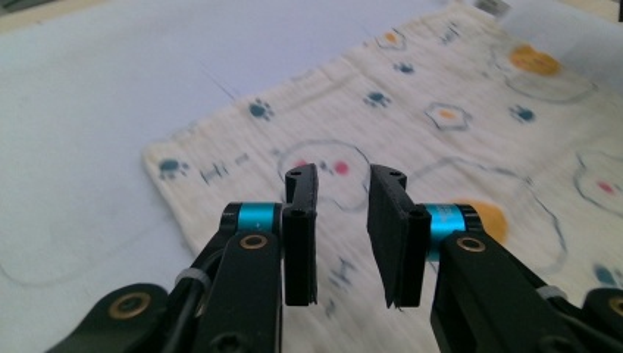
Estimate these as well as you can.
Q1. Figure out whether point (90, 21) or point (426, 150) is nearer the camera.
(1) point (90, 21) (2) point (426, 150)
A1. 2

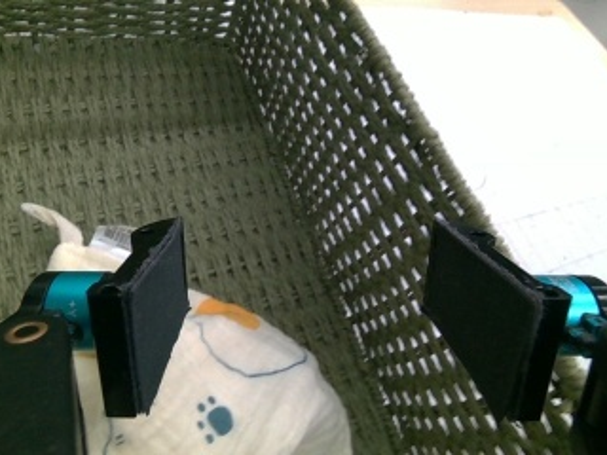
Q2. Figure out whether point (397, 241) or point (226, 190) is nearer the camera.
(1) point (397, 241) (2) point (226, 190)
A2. 1

